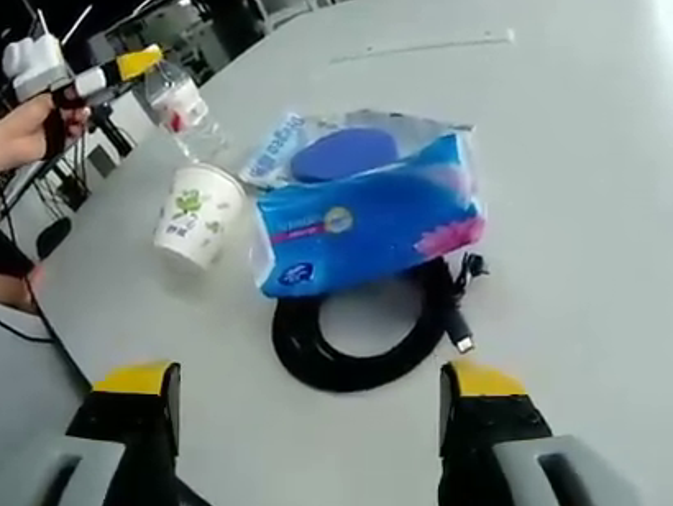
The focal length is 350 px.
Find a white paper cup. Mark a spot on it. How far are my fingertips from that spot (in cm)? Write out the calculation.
Where the fingertips would meet: at (331, 356), depth: about 12.8 cm
White paper cup: at (207, 197), depth: about 27.7 cm
Forward = object depth - fingertip depth = 27.7 - 12.8 = 14.9 cm
Right of the fingertips: about -9.0 cm
Down from the fingertips: about -7.0 cm
Distance = sqrt(forward^2 + right^2 + down^2) = sqrt(14.9^2 + (-9.0)^2 + (-7.0)^2) = 18.8 cm
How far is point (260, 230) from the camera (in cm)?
21.3
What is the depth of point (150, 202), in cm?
44.9
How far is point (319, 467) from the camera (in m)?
0.140
